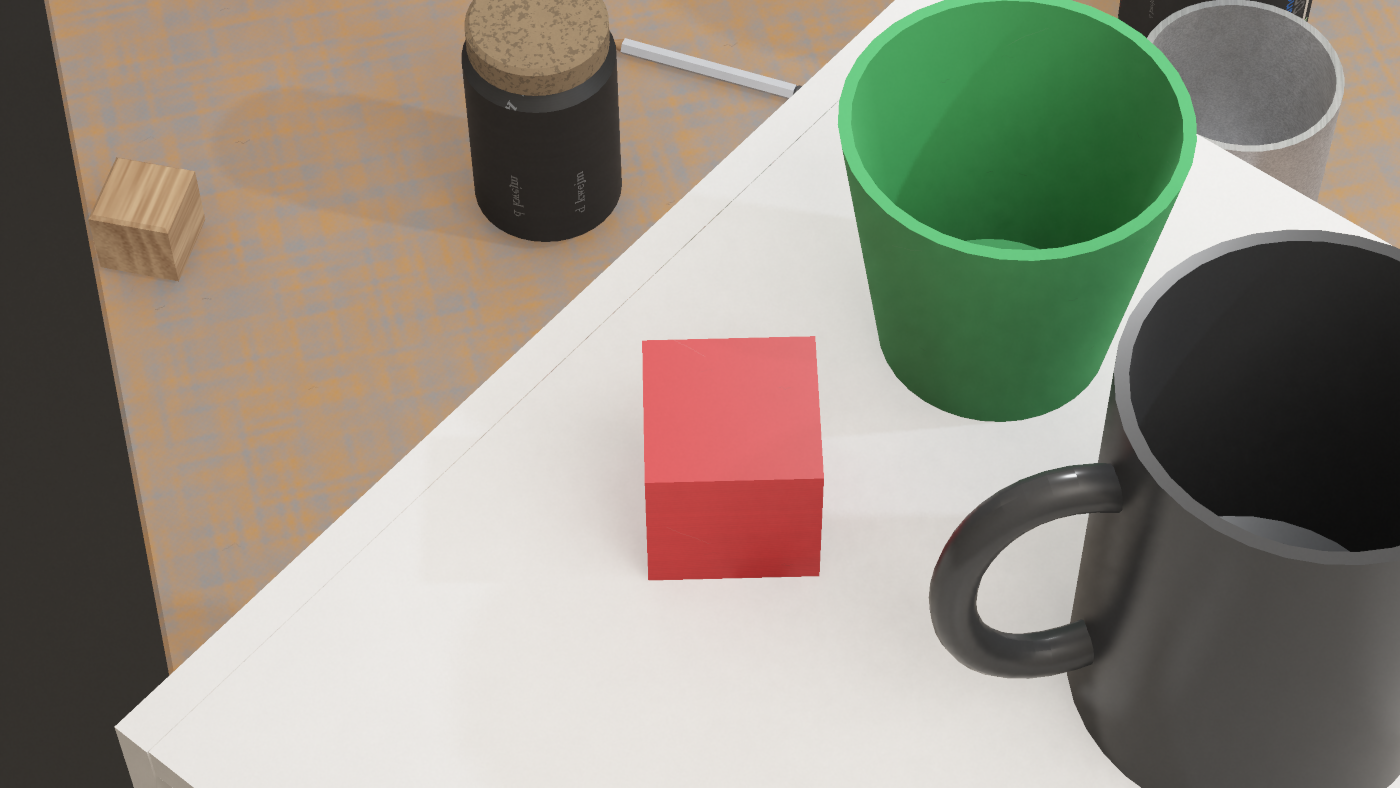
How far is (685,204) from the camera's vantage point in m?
0.76

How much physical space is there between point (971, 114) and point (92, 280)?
1.64 metres

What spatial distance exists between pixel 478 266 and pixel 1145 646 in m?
0.63

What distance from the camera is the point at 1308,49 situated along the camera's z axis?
1153 millimetres

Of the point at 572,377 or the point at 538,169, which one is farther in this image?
the point at 538,169

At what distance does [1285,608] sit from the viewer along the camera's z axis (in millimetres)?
588

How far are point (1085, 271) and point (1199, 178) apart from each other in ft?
0.38

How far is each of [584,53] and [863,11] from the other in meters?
0.20

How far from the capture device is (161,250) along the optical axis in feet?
3.92

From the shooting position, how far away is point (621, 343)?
0.74 meters

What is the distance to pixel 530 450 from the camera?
2.358 ft

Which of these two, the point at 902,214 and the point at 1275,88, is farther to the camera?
the point at 1275,88

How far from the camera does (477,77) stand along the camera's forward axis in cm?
116.0

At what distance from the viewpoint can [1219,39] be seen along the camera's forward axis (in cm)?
117.0

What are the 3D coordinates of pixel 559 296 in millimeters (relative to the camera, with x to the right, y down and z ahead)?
(-56, -39, 1207)

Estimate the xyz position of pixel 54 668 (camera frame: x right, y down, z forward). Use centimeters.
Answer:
(-44.3, 18.8, 207.1)

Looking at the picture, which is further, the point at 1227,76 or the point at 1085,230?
the point at 1227,76
